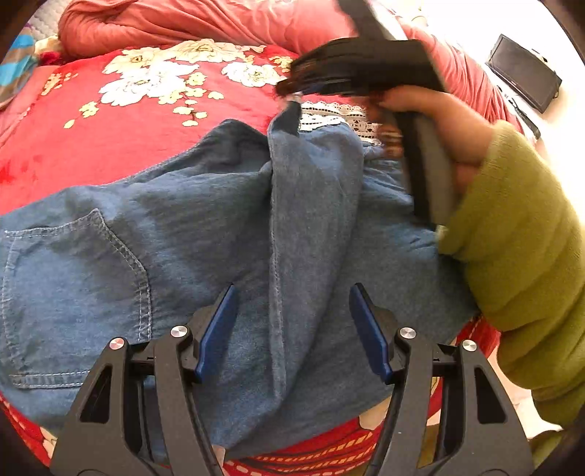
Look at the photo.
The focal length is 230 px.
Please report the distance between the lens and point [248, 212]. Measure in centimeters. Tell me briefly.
In camera coordinates, point [248, 212] has a depth of 13.1 centimeters.

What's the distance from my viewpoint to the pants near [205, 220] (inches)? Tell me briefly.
Relative to the camera, the pants near [205, 220] sits at a depth of 4.6 inches.

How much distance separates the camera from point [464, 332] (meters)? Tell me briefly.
The range from the camera to point [464, 332] is 0.148 meters.

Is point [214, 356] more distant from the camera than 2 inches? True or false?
true

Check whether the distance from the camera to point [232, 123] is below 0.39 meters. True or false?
true

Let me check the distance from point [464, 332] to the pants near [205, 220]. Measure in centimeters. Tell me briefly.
The distance from point [464, 332] to the pants near [205, 220] is 23.3 centimeters.

